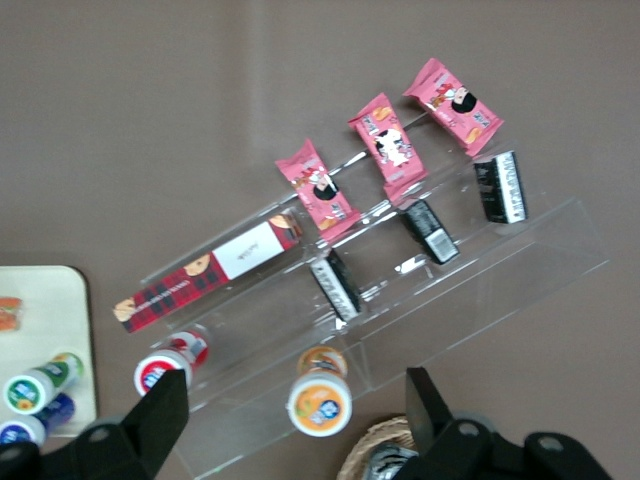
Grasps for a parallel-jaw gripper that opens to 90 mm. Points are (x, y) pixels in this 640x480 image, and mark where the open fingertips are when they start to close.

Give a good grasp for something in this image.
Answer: [[405, 244], [444, 217]]

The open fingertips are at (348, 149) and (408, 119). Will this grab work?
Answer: Yes

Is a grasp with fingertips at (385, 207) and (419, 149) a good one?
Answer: No

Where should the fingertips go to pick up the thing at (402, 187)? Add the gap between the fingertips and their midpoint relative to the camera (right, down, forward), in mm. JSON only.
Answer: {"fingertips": [[363, 162], [409, 135]], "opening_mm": 69, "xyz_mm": [81, -120, 506]}

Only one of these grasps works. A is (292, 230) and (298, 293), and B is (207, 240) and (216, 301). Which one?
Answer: B

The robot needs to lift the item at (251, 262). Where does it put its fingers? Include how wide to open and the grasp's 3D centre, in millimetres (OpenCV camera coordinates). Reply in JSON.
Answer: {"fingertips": [[199, 249], [224, 291]], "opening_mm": 61, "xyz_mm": [-141, 38, 484]}

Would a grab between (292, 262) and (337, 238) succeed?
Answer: No

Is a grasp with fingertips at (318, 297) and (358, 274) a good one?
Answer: Yes

